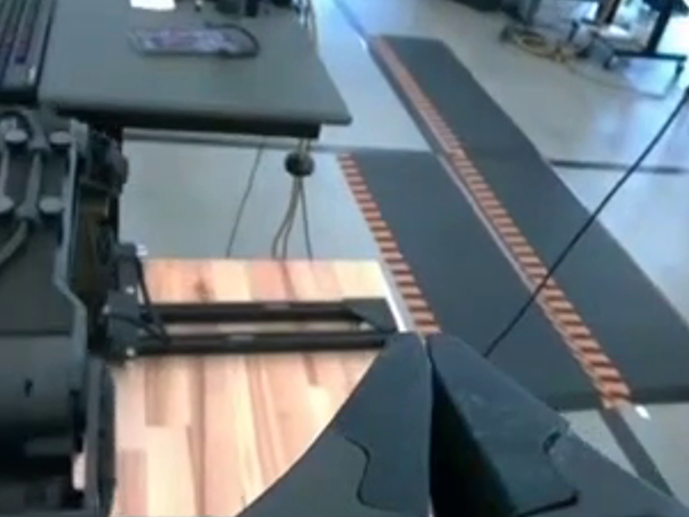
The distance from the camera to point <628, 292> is 274.7 centimetres.
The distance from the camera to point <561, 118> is 401.9 centimetres.
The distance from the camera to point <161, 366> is 86.4 centimetres.
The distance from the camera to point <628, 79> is 479.5 centimetres.
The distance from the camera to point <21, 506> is 30.3 centimetres.
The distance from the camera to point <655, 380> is 237.6 centimetres.
